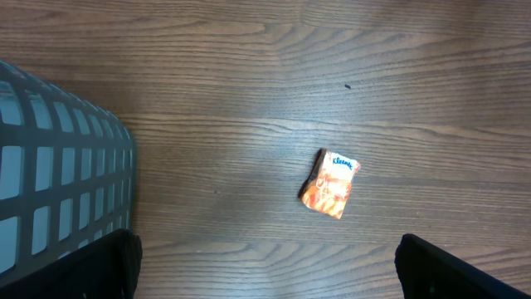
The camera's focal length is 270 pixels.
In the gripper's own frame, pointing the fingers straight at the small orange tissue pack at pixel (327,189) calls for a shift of 7 cm right and 11 cm down.
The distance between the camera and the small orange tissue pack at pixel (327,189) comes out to 32 cm.
